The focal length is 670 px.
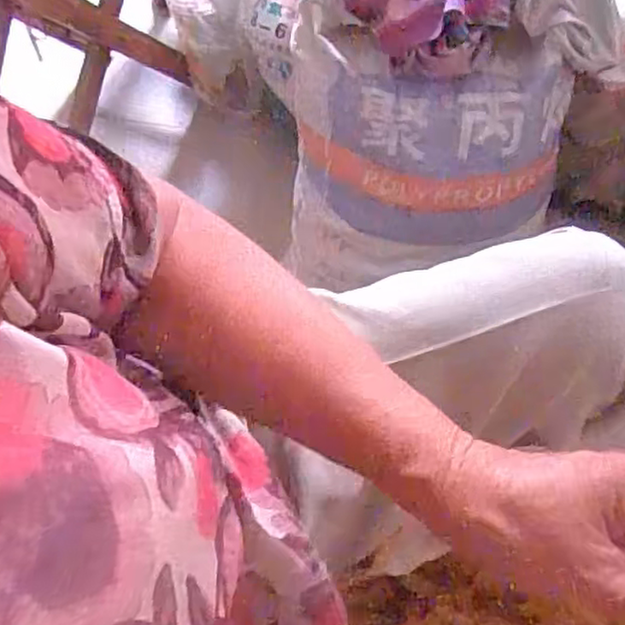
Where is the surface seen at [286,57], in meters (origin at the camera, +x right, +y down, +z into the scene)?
(-0.040, -0.400, 1.016)

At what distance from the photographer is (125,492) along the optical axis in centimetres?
22.4

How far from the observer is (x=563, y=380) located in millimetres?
430

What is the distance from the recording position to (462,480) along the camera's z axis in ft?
0.93

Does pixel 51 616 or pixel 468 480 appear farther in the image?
pixel 468 480

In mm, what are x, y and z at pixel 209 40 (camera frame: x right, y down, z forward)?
(-184, -492, 1181)

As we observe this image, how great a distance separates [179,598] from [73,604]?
0.153 feet

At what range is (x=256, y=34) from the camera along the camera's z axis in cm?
101.5

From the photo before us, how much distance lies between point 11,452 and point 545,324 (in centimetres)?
32.2

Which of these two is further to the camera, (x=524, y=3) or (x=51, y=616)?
(x=524, y=3)

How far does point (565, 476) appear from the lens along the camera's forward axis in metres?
0.27

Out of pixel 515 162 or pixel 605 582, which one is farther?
pixel 515 162

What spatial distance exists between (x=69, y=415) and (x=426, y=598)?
45.2 centimetres

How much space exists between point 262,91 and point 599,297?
883mm

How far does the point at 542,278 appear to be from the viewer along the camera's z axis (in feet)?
1.38

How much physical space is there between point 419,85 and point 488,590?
44.9 cm

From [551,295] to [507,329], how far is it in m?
0.04

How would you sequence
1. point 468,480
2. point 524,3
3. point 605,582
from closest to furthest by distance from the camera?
1. point 605,582
2. point 468,480
3. point 524,3

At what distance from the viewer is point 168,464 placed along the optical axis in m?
0.25

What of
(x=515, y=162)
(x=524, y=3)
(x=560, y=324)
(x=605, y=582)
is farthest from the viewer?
(x=515, y=162)

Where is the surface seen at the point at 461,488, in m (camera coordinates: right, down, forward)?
(0.062, 0.072, 0.282)

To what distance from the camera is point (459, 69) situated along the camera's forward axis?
60.2 centimetres

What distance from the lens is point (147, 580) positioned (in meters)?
0.23
